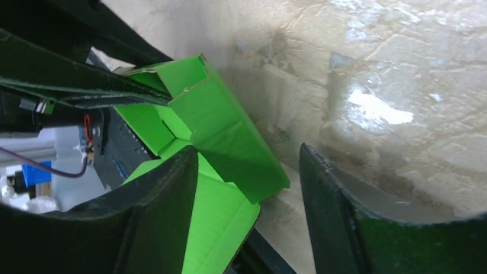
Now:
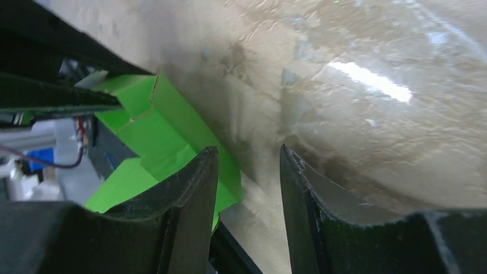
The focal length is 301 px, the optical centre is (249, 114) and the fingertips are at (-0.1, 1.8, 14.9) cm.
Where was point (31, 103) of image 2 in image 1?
[63, 82]
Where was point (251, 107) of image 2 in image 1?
[292, 96]
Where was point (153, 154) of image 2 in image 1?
[204, 130]
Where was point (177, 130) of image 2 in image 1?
[230, 104]
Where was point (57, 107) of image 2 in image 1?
[87, 92]
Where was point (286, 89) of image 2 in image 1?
[334, 73]
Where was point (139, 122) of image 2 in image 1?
[194, 92]
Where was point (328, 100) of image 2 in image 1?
[384, 79]
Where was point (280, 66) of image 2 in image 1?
[328, 49]
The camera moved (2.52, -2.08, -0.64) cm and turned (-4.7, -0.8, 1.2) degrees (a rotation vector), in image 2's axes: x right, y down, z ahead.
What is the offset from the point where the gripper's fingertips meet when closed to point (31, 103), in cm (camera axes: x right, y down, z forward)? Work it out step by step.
Match in image 1: (63, 82)
Lens distortion: small
With the camera's turn undone = (63, 82) rotated by (4.7, 0.8, -1.2) degrees = (66, 61)
Shift in y = 61 - 103 = -42 px
Pixels from centre = 61 - 114 = -53 px
Depth = (focal length * move down - pixels from centre * move ahead) / shift = (301 * (-2.08) - (-53) * (-0.64)) / (-42) = (-626.08 - 33.92) / (-42) = -660 / (-42) = 15.7 cm
Right of the camera: about -11.6 cm
Down from the camera: about -0.6 cm
From the fingertips = (right, down, depth) - fingertips = (-11.6, -0.6, 15.7) - (-0.1, 1.8, 14.9) = (-11.5, -2.4, 0.8) cm
Between the fingers? no
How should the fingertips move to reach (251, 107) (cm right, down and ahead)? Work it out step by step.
Match in image 1: (292, 96)
Lens distortion: small
With the camera's turn undone = (292, 96) rotated by (4.7, 0.8, -1.2) degrees = (296, 70)
Shift in x = 296 - 251 = 45 px
Pixels from centre = 296 - 249 = 47 px
Depth = (focal length * move right - pixels from centre * move ahead) / shift = (301 * 2.52 - 47 * (-0.64)) / 45 = (758.52 - (-30.08)) / 45 = 788.6 / 45 = 17.5 cm
Right of the camera = (x - centre x) * depth / focal length = (251 - 249) * 17.5 / 301 = 0.1 cm
Down from the camera = (y - centre y) * depth / focal length = (107 - 114) * 17.5 / 301 = -0.4 cm
From the fingertips = (right, down, depth) - fingertips = (0.1, -0.4, 17.5) - (-0.1, 1.8, 14.9) = (0.2, -2.2, 2.6) cm
Between the fingers? no
